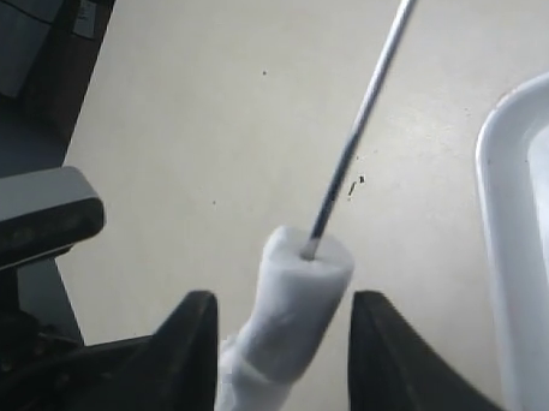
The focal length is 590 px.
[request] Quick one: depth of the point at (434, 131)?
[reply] Roughly 28.5 centimetres from the viewpoint.
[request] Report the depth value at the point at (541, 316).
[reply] The point at (541, 316) sits about 22.6 centimetres away.
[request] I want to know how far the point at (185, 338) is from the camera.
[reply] About 9.5 centimetres.
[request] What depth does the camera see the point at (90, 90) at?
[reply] 76.7 centimetres or so.
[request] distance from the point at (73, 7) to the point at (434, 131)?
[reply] Estimated: 151.9 centimetres.
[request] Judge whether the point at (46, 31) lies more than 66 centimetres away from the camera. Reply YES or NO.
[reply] YES
